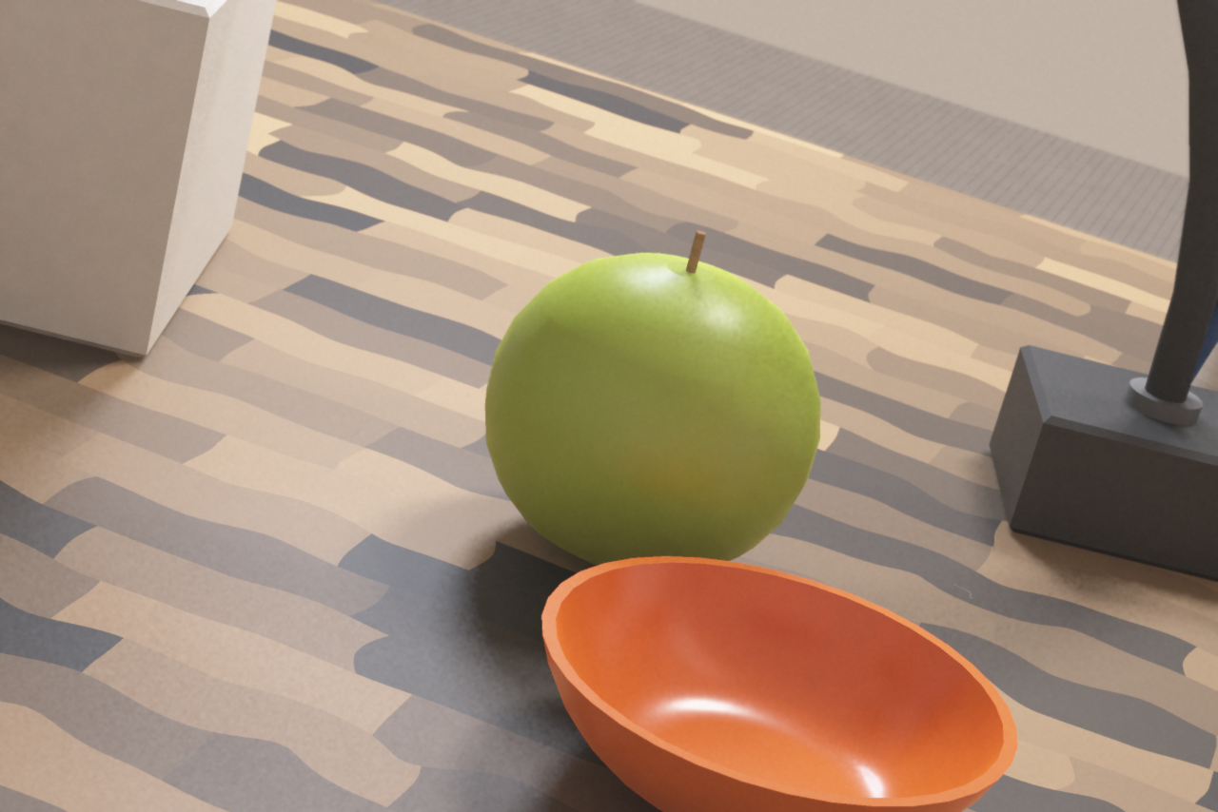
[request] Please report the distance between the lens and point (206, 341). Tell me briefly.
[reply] Close to 70.9 centimeters.
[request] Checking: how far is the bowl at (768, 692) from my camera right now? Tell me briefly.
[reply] About 57.5 centimeters from the camera.
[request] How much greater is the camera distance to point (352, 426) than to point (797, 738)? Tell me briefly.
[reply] 11.3 centimeters farther.
